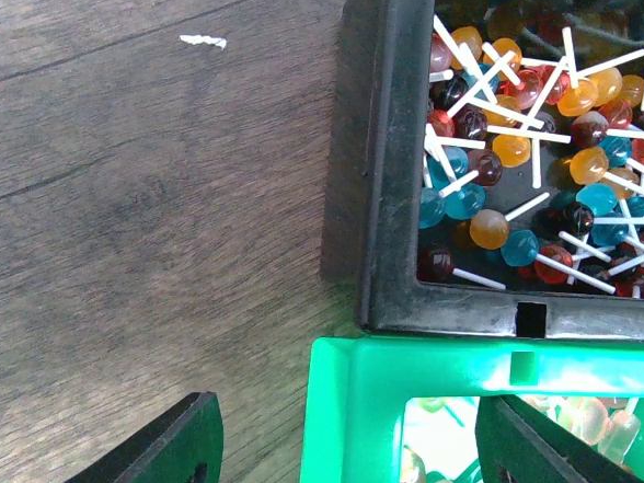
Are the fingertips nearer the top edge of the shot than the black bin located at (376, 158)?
no
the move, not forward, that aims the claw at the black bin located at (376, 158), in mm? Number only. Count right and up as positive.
[6, 52]
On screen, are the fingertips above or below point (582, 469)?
above
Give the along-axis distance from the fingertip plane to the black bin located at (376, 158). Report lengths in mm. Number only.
22
